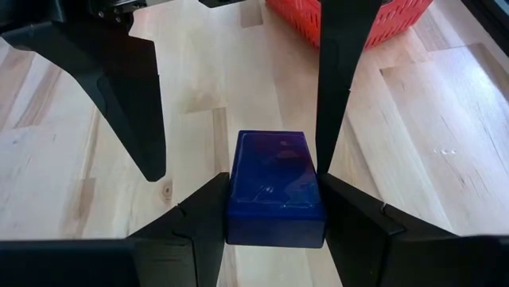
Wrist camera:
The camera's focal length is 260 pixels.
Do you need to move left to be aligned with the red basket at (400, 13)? No.
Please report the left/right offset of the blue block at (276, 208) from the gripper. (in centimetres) 0.3 cm left.
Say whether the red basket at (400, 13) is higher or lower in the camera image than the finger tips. Higher.
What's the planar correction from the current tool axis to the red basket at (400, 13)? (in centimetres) 10.3 cm right; 7.8 cm up.
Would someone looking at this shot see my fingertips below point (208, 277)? No.
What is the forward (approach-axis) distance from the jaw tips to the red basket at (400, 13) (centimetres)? Approx. 12.4 cm.
